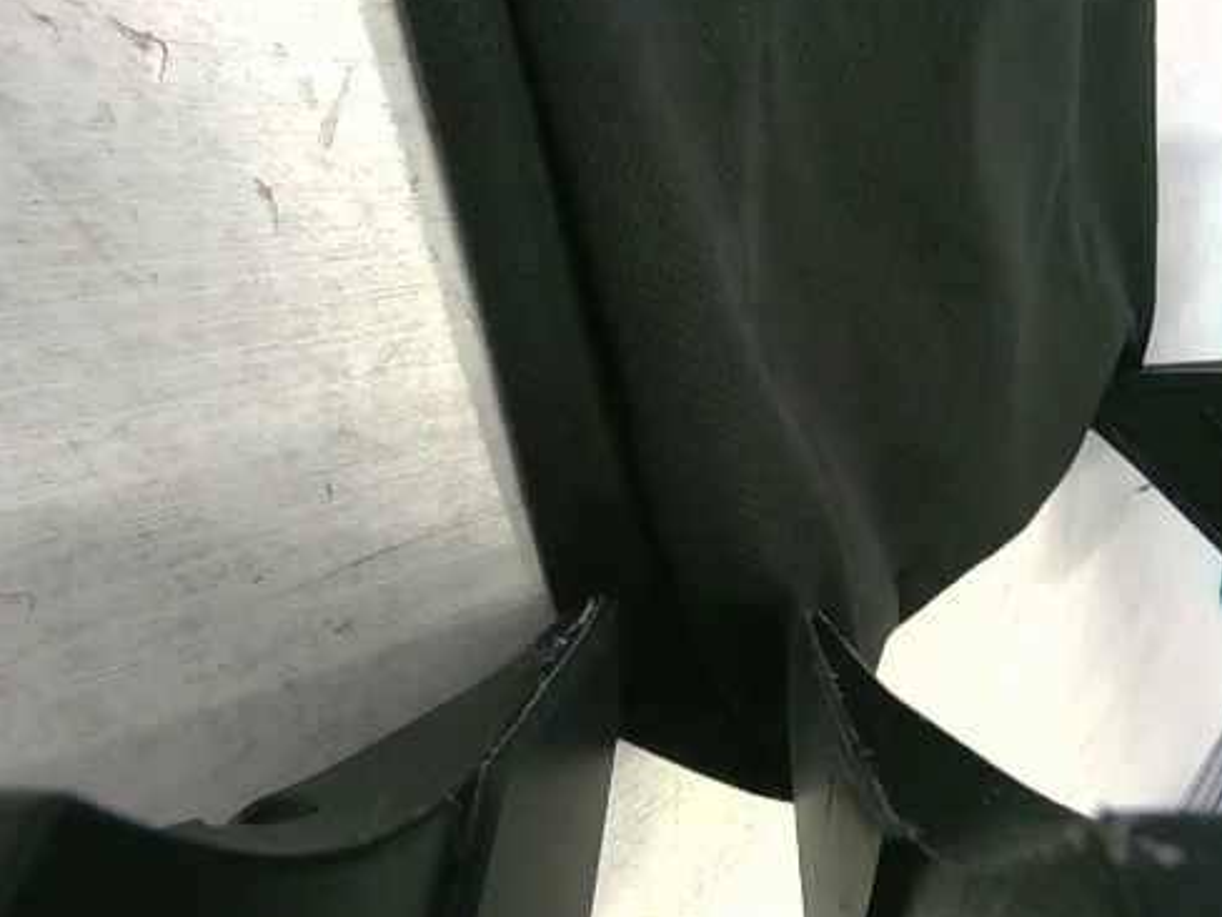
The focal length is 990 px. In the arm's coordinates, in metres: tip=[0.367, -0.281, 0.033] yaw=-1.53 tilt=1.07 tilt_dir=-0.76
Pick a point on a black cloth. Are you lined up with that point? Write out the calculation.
Black cloth: at (802, 166)
Spot straight below the gripper: (678, 622)
Offset right in the image: about 0.038 m
Offset up in the image: about 0.071 m
Image right, in the arm's axes = (cos(yaw), sin(yaw)) = (cos(-1.53), sin(-1.53)) = (0.041, -0.999)
Image up, in the arm's axes = (-sin(yaw), cos(yaw)) = (0.999, 0.041)
Move = offset right * image right + offset up * image up = 0.038 * (0.041, -0.999) + 0.071 * (0.999, 0.041) = (0.072, -0.035) m
New position = tip + move = (0.367, -0.281) + (0.072, -0.035) = (0.439, -0.316) m
Length of the move = sqrt(0.072^2 + (-0.035)^2) = 0.080 m
Lined up (within 0.02 m)? 0.080 >= 0.02, so no
